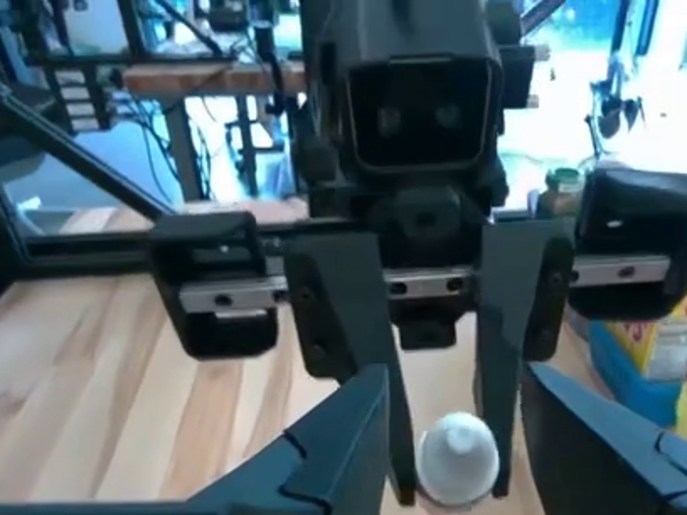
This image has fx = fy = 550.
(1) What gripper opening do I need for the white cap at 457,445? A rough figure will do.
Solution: 0.02m
